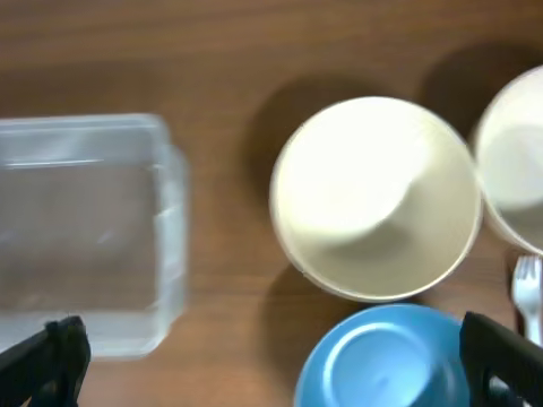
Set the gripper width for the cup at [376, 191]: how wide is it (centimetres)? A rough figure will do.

17

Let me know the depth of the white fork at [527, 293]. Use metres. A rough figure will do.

0.34

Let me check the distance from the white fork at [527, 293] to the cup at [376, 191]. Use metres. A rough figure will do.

0.17

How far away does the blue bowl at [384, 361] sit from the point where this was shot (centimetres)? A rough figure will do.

35

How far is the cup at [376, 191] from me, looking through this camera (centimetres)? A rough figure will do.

37

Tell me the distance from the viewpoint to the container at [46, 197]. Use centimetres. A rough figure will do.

39

